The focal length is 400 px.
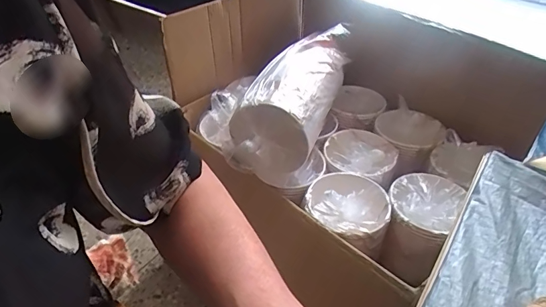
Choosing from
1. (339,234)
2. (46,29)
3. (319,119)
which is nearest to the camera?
(46,29)

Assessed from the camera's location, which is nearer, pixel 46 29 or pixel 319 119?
pixel 46 29

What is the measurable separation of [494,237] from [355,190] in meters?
0.39

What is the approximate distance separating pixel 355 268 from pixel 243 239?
414mm

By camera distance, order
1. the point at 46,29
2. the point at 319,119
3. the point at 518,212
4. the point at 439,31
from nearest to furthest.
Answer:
the point at 46,29 < the point at 518,212 < the point at 319,119 < the point at 439,31

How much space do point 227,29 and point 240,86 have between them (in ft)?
0.48

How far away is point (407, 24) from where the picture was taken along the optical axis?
1028mm

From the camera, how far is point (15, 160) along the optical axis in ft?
0.68

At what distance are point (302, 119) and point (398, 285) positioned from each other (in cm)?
33.0

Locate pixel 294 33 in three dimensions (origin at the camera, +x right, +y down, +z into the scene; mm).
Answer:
(61, -346, 1140)

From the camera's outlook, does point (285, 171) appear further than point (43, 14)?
Yes

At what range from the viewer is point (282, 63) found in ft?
2.72

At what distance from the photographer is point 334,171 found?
0.85 meters

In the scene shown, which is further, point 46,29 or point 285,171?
point 285,171

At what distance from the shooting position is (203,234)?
1.061 feet

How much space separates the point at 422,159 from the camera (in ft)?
3.04

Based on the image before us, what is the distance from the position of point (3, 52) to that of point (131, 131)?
0.359 ft

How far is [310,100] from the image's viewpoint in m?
0.78

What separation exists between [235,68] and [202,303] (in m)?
0.65

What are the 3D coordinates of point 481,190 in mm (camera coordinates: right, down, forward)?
(272, 49, 518)

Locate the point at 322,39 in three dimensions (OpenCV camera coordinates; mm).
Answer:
(112, -258, 903)

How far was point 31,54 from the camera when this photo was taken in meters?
0.21

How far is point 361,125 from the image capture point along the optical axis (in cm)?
99.2
